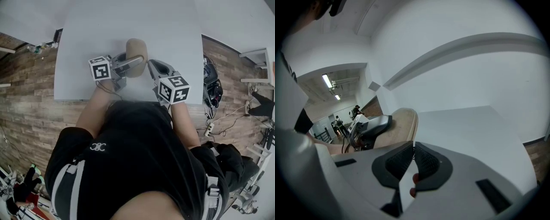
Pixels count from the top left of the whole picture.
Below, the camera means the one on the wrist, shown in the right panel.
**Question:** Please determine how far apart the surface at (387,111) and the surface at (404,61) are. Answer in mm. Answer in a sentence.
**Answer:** A straight line from the surface at (387,111) to the surface at (404,61) would be 1099 mm long.

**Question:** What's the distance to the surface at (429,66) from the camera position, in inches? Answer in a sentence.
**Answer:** The estimated depth of the surface at (429,66) from the camera is 30 in.

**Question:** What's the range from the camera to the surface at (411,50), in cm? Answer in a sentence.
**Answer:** The surface at (411,50) has a depth from the camera of 68 cm.

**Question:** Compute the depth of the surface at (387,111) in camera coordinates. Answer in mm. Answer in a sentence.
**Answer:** The camera is separated from the surface at (387,111) by 1479 mm.

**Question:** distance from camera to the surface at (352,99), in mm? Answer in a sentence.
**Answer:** Relative to the camera, the surface at (352,99) sits at a depth of 4244 mm.

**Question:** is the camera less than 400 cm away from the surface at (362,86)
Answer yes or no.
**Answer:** yes

